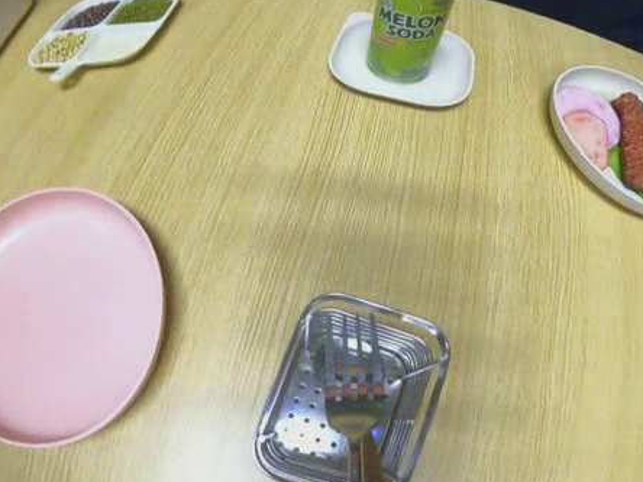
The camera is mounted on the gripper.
Does the camera see the meat dish at <632, 144> at a greater distance than the table at <575, 366>? Yes or no?
Answer:
Yes
Does the camera see point <233, 353> at a greater distance than point <259, 104>? Yes or no?
Answer:
No
Does the camera see the pink plate at <51, 314> at a greater distance than point <296, 165>? Yes or no?
Answer:
No
